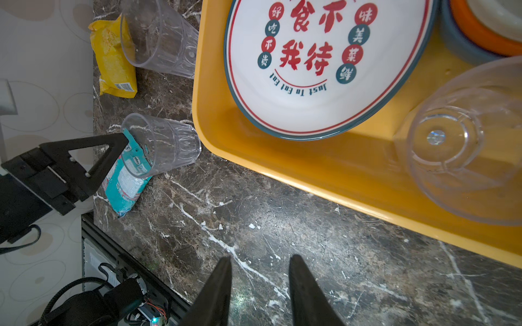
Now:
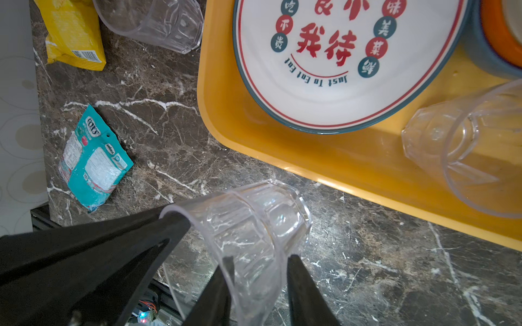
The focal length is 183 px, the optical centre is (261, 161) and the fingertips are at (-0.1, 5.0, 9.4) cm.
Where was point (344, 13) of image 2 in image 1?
[320, 27]
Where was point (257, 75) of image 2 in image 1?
[245, 90]
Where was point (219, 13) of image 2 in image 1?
[210, 41]
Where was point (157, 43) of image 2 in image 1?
[168, 71]
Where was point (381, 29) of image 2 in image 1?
[355, 37]
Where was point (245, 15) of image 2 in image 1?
[234, 40]
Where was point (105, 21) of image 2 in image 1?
[128, 58]
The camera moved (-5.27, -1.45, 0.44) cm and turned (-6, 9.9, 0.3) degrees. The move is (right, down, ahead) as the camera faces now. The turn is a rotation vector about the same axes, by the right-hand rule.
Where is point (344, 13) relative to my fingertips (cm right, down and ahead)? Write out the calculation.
In image 1: (320, 27)
Lens distortion: small
Corrected for the turn = (320, 27) rotated by (6, -9.9, -0.3) degrees = (289, 1)
Parallax in x = 289 - 344 = -55 px
Pixels from centre = 289 - 261 = 28 px
Depth = (focal length * move right - pixels from centre * move ahead) / parallax = (183 * (-5.27) - 28 * 0.44) / (-55) = (-964.41 - 12.32) / (-55) = -976.73 / (-55) = 17.8 cm
Right of the camera: about 8.1 cm
Down from the camera: about -13.5 cm
From the fingertips = (right, down, depth) - fingertips = (8.1, -13.5, 17.8) - (-0.1, 5.0, 9.4) = (8.2, -18.5, 8.4) cm
Would the fingertips close on that exact spot? no
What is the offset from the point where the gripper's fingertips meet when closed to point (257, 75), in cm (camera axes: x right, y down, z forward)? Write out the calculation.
In image 1: (245, 90)
Lens distortion: small
Corrected for the turn = (245, 90) rotated by (6, -9.9, -0.3) degrees = (210, 64)
Parallax in x = 210 - 257 = -47 px
Pixels from centre = 210 - 261 = -51 px
Depth = (focal length * move right - pixels from centre * move ahead) / parallax = (183 * (-5.27) - (-51) * 0.44) / (-47) = (-964.41 - (-22.44)) / (-47) = -941.97 / (-47) = 20.0 cm
Right of the camera: about -0.4 cm
Down from the camera: about -8.8 cm
From the fingertips = (right, down, depth) - fingertips = (-0.4, -8.8, 20.0) - (-0.1, 5.0, 9.4) = (-0.3, -13.8, 10.6) cm
Would the fingertips close on that exact spot? no
